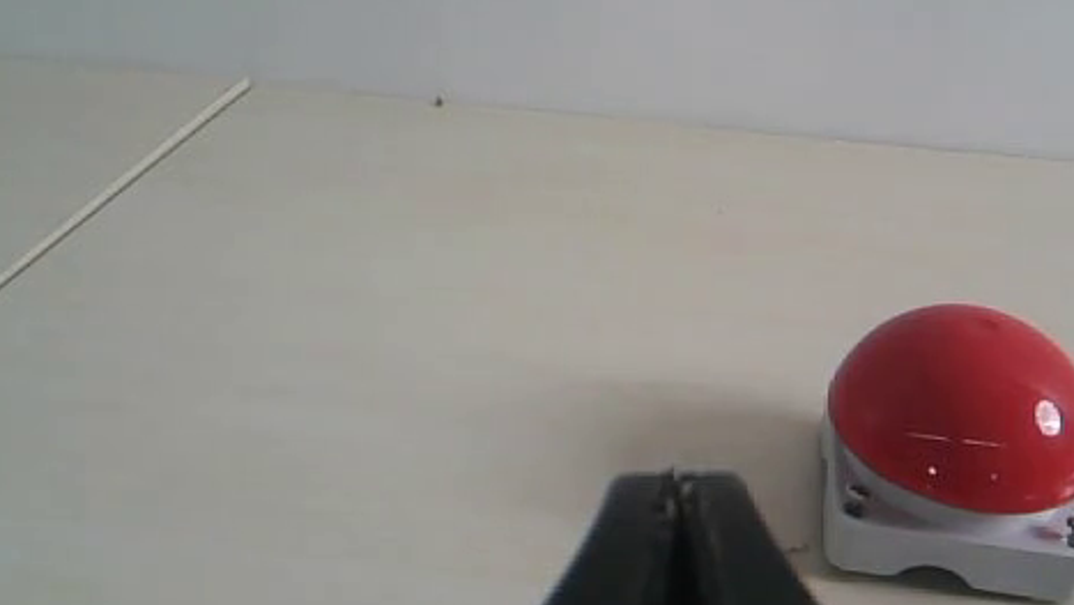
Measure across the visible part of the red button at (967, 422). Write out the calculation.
True size ≈ 9.1 cm
Edges: (946, 572), (984, 306)
Size in the image = √((984 − 946)² + (572 − 306)²) = 269 px
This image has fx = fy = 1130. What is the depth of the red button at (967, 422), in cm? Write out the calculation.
Depth = focal length × true size / size in the image = 1130 × 9.1 / 269 = 38.2 cm
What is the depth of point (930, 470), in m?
0.358
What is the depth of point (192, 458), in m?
0.428
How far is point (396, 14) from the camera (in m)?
0.694
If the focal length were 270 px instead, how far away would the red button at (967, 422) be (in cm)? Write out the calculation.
Depth = focal length × true size / size in the image = 270 × 9.1 / 269 = 9.1 cm
